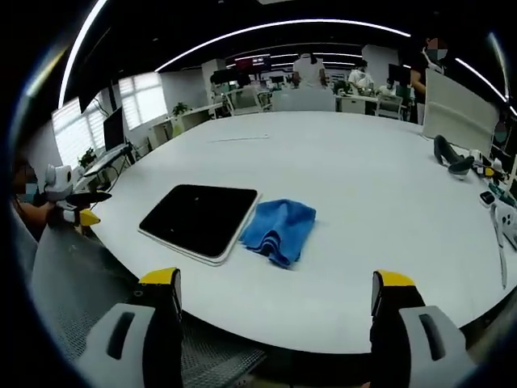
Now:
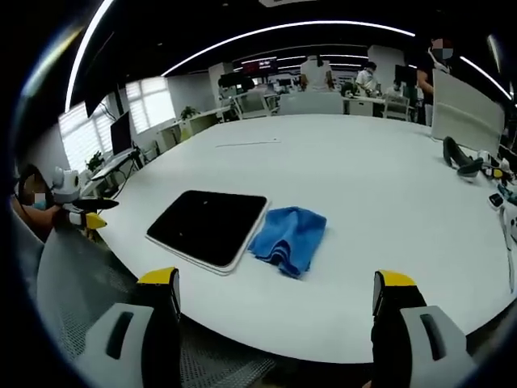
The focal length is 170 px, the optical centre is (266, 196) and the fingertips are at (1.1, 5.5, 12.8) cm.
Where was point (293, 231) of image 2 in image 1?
[283, 222]
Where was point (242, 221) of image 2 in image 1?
[233, 213]
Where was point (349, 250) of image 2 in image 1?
[339, 242]
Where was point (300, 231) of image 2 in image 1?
[290, 222]
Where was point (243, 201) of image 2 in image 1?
[234, 194]
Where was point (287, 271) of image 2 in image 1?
[278, 261]
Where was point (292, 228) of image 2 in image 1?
[281, 219]
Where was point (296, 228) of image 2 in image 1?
[286, 219]
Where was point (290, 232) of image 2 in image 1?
[280, 223]
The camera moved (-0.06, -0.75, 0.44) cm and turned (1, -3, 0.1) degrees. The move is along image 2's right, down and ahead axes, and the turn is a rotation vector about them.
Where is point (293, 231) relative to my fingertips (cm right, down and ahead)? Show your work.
Match in image 1: (283, 222)
Lens distortion: small
With the camera's turn undone = (283, 222) rotated by (-1, 3, -0.1) degrees = (292, 225)
Disparity in y = 225 - 231 = -6 px, too small to triangulate
Depth by eye: about 21.6 cm
Right of the camera = (x - centre x) * depth / focal length = (293 - 266) * 21.6 / 170 = 3.4 cm
Down from the camera = (y - centre y) * depth / focal length = (231 - 196) * 21.6 / 170 = 4.4 cm
Offset = (right, down, depth) - fingertips = (3.4, 4.4, 21.6) - (1.1, 5.5, 12.8) = (2.3, -1.1, 8.8) cm
Between the fingers? no
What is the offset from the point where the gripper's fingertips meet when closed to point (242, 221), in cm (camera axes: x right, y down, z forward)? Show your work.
Match in image 1: (233, 213)
Lens distortion: small
With the camera's turn undone = (233, 213) rotated by (-1, 3, -0.1) degrees = (242, 216)
Disparity in y = 216 - 221 = -5 px, too small to triangulate
Depth by eye: about 27.4 cm
Right of the camera = (x - centre x) * depth / focal length = (242 - 266) * 27.4 / 170 = -3.9 cm
Down from the camera = (y - centre y) * depth / focal length = (221 - 196) * 27.4 / 170 = 4.0 cm
Offset = (right, down, depth) - fingertips = (-3.9, 4.0, 27.4) - (1.1, 5.5, 12.8) = (-5.0, -1.5, 14.6) cm
Between the fingers? no
